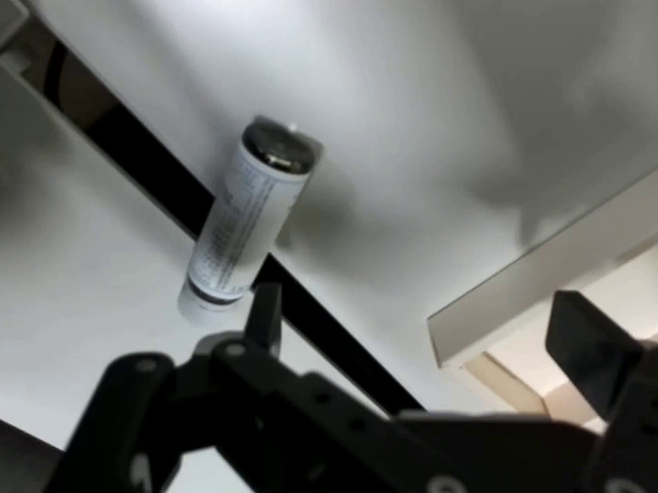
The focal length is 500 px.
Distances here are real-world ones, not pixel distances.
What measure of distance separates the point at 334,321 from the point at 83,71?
134 mm

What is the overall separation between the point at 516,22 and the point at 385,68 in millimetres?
39

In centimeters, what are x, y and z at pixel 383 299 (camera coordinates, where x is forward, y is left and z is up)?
(21.3, -2.3, -2.3)

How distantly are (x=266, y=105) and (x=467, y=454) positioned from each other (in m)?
0.116

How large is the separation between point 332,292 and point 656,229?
0.382 ft

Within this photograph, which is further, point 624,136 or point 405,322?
point 405,322

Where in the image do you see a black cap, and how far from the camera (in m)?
(278, 148), 0.156 m

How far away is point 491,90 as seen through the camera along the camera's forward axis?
15.9cm

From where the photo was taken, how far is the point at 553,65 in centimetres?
15.6

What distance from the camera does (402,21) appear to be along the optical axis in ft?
0.477

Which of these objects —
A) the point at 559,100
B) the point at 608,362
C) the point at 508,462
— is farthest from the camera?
the point at 559,100

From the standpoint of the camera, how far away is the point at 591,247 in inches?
7.08

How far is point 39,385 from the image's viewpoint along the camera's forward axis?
23.6 centimetres

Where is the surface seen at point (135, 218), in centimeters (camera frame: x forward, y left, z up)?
(18.2, 7.0, 1.0)

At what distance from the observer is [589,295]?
217mm

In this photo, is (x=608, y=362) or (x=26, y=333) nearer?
(x=608, y=362)

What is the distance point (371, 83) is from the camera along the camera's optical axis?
0.511ft

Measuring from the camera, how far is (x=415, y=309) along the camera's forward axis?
217 millimetres
